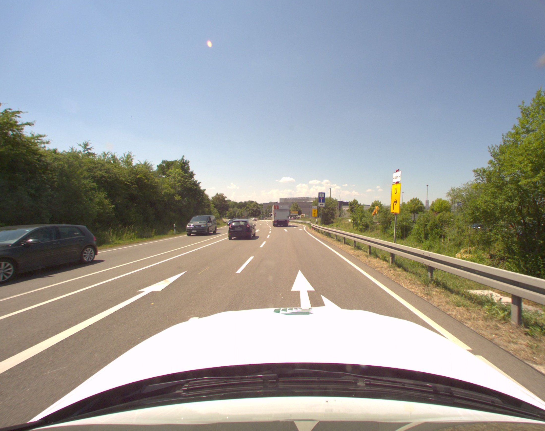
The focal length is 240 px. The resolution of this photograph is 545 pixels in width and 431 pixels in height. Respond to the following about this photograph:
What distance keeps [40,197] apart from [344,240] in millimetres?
17424

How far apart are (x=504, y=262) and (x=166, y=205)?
33142mm

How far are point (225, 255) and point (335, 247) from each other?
538 cm

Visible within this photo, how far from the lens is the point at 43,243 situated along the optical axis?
7.66 m

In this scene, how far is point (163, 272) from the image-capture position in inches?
283

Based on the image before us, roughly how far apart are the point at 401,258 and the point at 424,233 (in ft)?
66.0

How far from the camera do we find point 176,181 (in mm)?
35281

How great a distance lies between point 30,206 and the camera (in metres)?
14.1

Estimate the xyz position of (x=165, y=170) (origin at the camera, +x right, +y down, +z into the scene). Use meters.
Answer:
(-15.51, -6.46, 36.32)

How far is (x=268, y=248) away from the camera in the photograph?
11868 mm

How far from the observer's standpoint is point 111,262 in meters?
9.26

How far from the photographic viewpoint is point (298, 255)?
9.65 m

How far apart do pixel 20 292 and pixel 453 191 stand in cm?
5125

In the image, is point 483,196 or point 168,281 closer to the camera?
point 168,281

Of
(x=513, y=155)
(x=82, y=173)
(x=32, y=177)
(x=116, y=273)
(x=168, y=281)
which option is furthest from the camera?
(x=82, y=173)

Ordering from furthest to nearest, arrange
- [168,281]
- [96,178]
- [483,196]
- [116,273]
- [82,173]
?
[96,178] > [82,173] > [483,196] > [116,273] > [168,281]

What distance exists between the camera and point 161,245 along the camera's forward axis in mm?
15190

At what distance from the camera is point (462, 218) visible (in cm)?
1933

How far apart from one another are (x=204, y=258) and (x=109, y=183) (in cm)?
1669

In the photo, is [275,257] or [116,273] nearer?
[116,273]

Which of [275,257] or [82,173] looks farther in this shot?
[82,173]

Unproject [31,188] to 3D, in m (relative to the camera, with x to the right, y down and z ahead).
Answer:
(-13.34, -1.47, 14.41)

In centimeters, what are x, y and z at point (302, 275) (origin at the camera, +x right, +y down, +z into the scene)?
(82, 158, 632)
